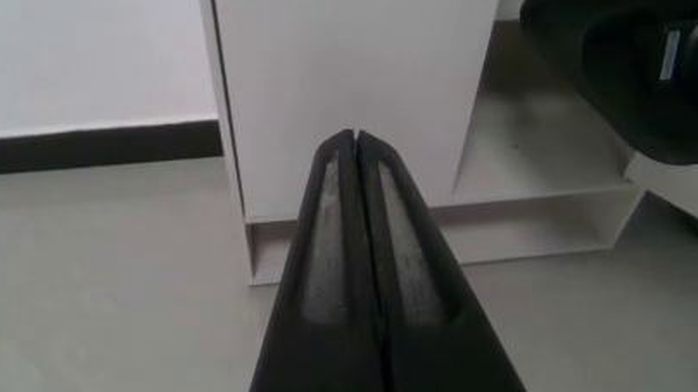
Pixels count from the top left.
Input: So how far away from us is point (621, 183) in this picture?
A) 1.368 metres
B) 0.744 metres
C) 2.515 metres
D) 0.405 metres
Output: B)
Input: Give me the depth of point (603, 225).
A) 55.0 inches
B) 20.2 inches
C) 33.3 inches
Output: C)
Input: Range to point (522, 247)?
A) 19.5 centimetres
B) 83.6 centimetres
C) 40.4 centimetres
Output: B)
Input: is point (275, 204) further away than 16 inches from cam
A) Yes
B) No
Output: A)
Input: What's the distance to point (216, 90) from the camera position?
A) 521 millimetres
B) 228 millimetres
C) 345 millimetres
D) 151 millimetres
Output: A)
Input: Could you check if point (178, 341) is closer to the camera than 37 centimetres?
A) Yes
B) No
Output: B)
